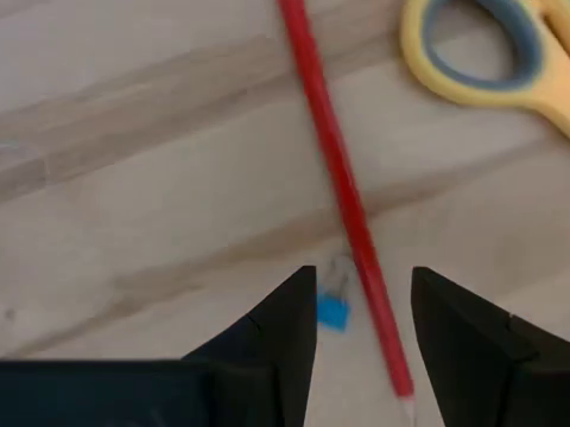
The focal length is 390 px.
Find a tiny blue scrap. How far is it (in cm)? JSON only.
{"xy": [331, 306], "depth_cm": 13.2}
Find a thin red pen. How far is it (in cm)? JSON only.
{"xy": [403, 384], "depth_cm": 14.1}
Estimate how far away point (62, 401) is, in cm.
3.6
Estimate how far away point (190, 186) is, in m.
0.120
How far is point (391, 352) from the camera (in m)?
0.138
